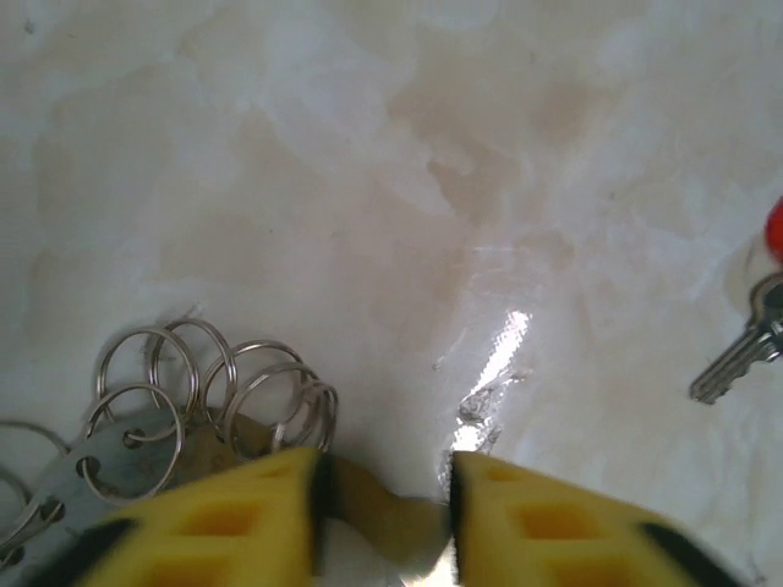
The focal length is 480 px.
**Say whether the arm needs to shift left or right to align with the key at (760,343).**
Right

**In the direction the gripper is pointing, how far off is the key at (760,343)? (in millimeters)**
50 millimeters

